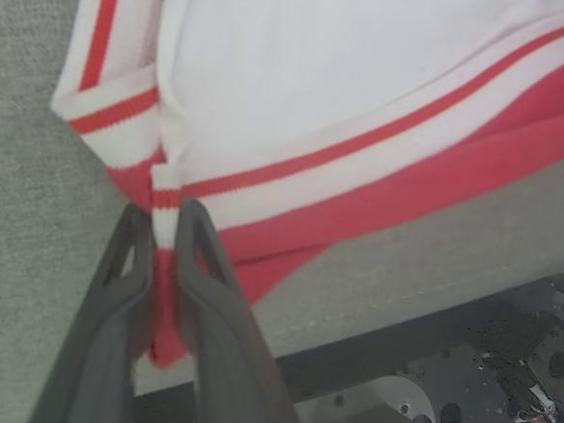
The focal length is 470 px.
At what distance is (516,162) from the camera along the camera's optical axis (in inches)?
7.34

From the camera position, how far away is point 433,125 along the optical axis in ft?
0.526

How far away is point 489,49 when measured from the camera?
163mm

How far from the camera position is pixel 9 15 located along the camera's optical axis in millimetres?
105

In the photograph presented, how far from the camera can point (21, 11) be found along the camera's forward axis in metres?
0.106

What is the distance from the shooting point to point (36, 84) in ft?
0.367

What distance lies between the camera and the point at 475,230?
0.643 ft

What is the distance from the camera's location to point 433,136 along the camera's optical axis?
0.527ft

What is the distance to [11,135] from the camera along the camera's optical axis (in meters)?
0.112

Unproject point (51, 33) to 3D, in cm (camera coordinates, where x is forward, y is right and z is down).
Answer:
(11.1, -5.9, -4.6)
